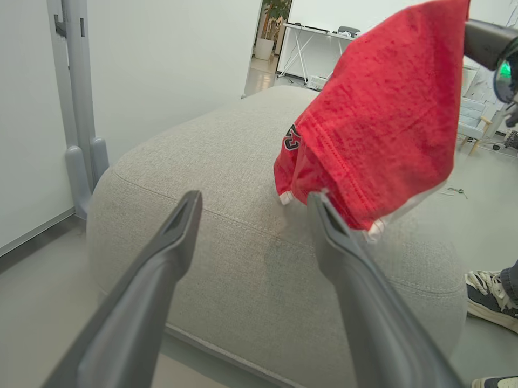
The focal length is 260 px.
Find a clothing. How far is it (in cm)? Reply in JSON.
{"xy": [375, 119], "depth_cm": 20.0}
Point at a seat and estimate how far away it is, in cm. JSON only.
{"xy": [225, 161], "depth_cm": 39.3}
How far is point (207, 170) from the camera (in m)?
0.37
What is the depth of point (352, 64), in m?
0.20
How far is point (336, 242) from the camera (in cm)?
8.1
